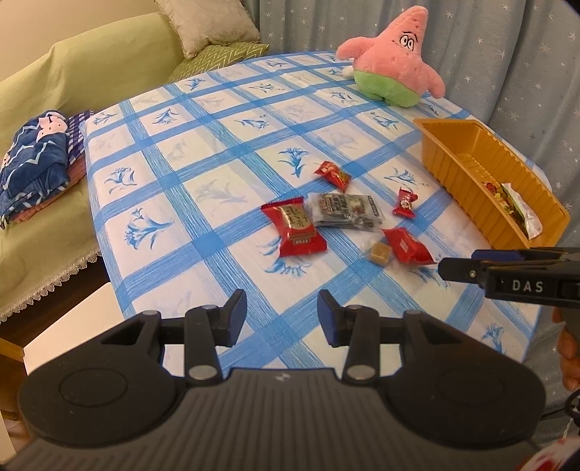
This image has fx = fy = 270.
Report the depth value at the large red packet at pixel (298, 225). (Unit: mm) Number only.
264
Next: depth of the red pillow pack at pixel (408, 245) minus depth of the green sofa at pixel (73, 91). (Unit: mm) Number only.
-574
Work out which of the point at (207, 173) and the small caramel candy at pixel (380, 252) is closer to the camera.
small caramel candy at pixel (380, 252)
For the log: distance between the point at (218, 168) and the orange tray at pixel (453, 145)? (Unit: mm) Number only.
413
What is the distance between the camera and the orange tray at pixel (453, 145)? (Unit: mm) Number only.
408
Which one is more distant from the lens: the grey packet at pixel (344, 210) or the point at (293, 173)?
point at (293, 173)
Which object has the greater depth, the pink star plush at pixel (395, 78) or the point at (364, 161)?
pink star plush at pixel (395, 78)
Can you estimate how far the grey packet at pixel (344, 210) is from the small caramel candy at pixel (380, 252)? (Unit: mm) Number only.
60
